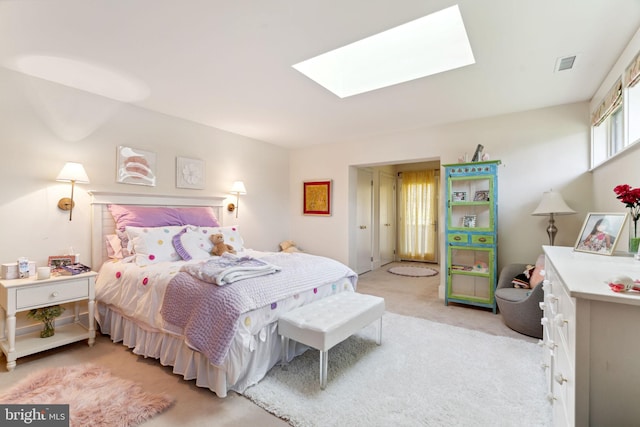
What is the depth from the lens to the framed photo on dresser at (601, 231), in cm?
181.0
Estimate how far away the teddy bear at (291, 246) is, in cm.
532.4
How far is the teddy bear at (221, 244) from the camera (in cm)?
320.1
